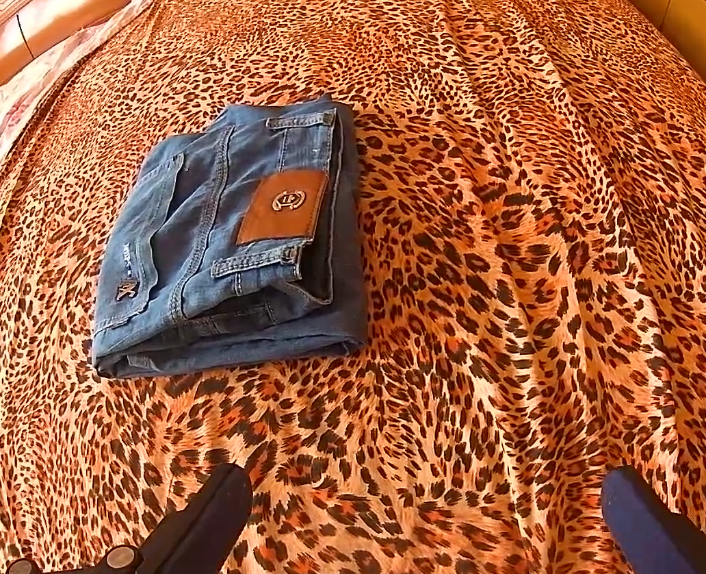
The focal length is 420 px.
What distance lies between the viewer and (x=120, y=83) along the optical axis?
22.64 inches

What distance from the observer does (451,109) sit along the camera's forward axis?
0.399 metres

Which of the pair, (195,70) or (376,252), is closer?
(376,252)

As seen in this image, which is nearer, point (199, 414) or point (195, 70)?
point (199, 414)

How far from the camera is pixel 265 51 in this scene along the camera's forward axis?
52.0cm

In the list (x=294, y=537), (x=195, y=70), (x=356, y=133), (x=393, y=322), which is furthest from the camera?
(x=195, y=70)

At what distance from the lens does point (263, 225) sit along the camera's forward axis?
288 millimetres

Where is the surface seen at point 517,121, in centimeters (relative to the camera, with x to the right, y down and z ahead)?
(15.6, -17.1, 37.6)

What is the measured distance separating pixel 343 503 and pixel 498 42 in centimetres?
54.0

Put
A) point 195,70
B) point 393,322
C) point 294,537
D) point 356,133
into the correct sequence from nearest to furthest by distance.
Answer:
point 294,537 < point 393,322 < point 356,133 < point 195,70

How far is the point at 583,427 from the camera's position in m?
0.228

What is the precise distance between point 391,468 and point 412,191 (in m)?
0.219

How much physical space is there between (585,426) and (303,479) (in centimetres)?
18.6

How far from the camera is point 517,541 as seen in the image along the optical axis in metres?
0.206

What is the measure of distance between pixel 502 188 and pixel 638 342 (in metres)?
0.169

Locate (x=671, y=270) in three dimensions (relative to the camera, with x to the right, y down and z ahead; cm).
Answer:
(25.9, -2.3, 27.5)

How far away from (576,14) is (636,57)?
137 millimetres

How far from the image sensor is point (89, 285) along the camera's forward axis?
0.366 m

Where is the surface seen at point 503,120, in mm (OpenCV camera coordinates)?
(142, -172, 380)

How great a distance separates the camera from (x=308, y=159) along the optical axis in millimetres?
334

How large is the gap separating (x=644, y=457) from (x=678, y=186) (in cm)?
26.6

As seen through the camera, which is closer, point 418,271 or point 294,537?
point 294,537

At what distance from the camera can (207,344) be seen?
28.0cm
